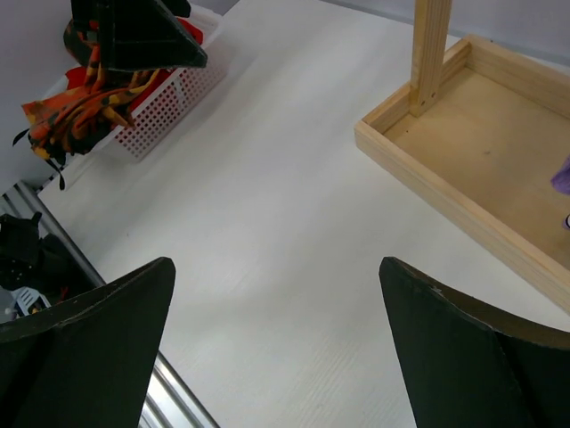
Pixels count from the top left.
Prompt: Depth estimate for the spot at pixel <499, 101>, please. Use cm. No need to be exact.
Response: It's about 51 cm away.

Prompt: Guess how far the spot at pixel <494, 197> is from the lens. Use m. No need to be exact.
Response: That's 0.45 m.

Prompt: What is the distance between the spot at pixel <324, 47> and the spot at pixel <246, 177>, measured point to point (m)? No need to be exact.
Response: 0.31 m or so.

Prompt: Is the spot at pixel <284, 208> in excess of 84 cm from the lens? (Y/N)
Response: N.

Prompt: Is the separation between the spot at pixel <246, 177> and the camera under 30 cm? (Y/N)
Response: N.

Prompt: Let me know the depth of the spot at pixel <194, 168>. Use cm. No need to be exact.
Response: 63 cm or so.

